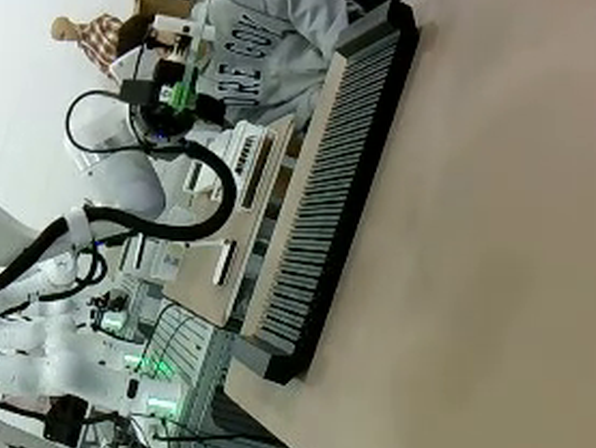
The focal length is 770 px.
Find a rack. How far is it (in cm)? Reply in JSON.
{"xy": [334, 179], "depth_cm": 94.7}
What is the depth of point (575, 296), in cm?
48.3
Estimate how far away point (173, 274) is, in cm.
294.9
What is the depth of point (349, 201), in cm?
88.8
